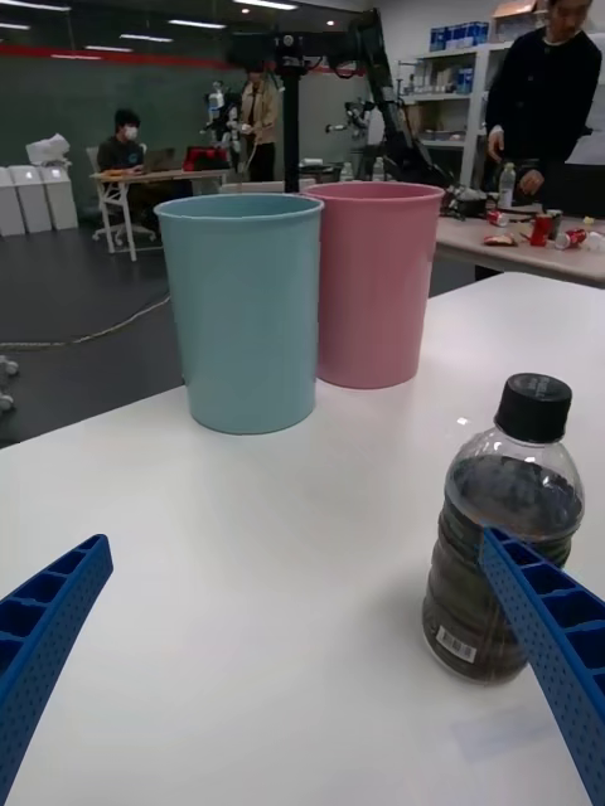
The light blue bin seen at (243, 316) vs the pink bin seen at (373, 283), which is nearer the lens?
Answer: the light blue bin
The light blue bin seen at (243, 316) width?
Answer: 14.4 centimetres
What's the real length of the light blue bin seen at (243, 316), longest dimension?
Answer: 26.8 centimetres
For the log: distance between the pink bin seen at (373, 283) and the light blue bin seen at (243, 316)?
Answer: 16.5 centimetres
